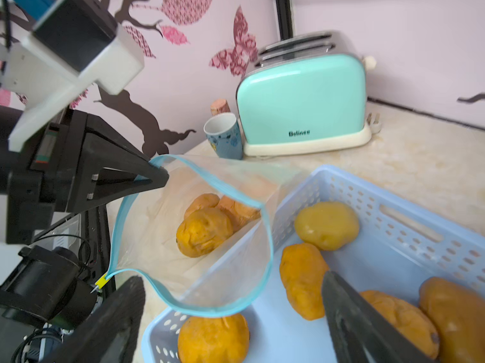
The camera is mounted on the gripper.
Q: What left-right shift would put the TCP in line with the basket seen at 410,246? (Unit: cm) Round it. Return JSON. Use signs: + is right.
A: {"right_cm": 23}
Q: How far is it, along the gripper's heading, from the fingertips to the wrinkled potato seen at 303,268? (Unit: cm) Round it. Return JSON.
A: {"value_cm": 13}
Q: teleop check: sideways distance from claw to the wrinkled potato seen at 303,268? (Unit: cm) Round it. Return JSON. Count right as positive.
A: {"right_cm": 9}
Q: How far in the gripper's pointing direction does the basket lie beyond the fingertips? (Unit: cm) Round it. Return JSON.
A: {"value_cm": 15}
